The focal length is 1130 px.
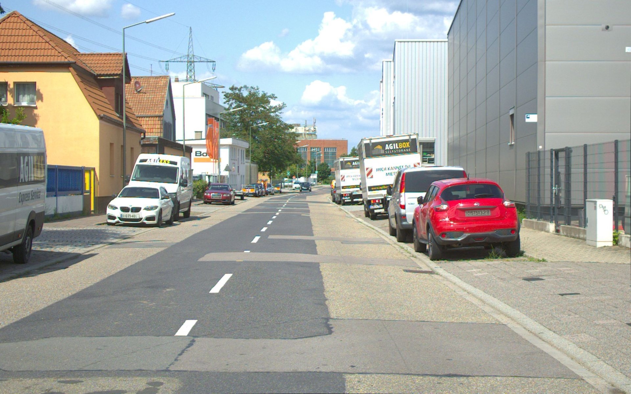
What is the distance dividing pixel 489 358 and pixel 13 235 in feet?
36.2

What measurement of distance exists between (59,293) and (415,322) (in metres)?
5.30

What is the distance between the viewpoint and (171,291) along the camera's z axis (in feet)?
49.4

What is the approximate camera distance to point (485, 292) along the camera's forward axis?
620 inches

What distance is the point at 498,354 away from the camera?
995cm

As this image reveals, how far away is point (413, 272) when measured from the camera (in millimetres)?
19455

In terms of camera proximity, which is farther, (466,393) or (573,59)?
(573,59)

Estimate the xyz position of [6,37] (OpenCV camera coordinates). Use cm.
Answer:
(-1288, -648, 4721)

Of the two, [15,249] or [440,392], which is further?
[15,249]

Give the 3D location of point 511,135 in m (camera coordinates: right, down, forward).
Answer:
(7.36, -2.12, 41.87)

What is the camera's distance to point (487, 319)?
1273 centimetres

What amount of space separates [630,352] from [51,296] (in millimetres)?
7644

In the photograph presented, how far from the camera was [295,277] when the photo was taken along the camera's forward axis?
1739cm

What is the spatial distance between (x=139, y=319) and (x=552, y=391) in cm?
514

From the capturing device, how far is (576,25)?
31730 mm

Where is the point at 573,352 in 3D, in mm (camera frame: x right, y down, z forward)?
(2367, 1437, 10226)

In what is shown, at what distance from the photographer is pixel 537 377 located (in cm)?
880

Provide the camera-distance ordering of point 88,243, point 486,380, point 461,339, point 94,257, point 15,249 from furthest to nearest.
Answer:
point 88,243, point 94,257, point 15,249, point 461,339, point 486,380

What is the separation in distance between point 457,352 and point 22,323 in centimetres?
463

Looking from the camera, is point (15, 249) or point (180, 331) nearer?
point (180, 331)

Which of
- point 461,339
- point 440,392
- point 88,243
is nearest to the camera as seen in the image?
point 440,392

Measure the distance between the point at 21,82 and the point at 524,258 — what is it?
1210 inches

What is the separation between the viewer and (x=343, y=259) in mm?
21080
